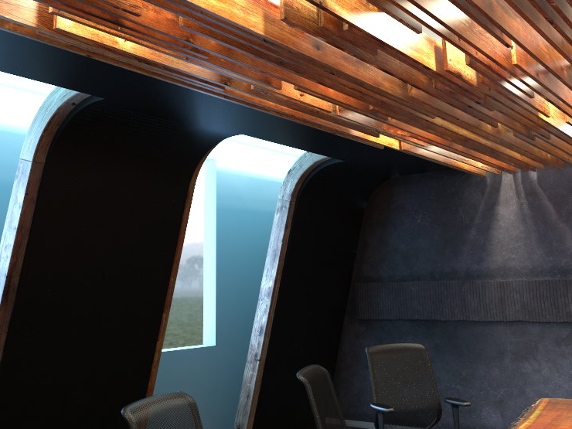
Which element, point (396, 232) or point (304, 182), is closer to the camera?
point (304, 182)

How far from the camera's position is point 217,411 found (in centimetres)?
822

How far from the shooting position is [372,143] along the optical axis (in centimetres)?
600

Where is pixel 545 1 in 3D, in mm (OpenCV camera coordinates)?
(1210, -987, 3077)

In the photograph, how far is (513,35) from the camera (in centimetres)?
334

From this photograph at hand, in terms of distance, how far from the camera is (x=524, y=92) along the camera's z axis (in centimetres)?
439

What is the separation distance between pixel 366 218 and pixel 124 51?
5920 mm

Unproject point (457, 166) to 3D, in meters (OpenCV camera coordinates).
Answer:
(1.81, -0.51, 7.20)

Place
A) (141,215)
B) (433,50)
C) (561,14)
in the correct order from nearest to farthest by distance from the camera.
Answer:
(561,14) → (433,50) → (141,215)

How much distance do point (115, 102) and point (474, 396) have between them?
17.8 feet

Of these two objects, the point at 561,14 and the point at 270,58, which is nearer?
the point at 561,14

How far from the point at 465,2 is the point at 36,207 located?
3.53 m

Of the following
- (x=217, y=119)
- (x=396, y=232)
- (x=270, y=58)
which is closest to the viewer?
(x=270, y=58)

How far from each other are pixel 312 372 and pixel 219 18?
2281 millimetres

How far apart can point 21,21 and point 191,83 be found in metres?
1.24

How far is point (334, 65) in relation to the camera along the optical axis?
378 cm

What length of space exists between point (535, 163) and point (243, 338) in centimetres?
405

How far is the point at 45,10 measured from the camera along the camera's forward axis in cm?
312

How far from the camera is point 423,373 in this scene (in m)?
5.89

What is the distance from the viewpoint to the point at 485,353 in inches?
314

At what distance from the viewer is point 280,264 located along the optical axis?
7.76 metres

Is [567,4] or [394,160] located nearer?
[567,4]

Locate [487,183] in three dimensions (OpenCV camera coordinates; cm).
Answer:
(237, -37, 806)
